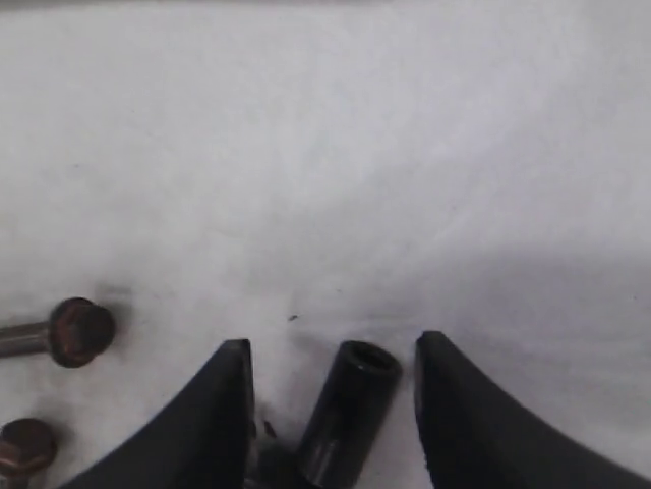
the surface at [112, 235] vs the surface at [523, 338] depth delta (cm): 2.3
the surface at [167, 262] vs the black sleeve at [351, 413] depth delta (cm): 2.3
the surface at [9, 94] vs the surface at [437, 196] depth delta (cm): 2.6
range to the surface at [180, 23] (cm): 14.8
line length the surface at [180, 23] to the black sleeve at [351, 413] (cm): 12.0
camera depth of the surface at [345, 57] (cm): 13.8
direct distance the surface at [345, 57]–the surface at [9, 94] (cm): 10.9
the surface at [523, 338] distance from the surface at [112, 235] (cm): 12.2
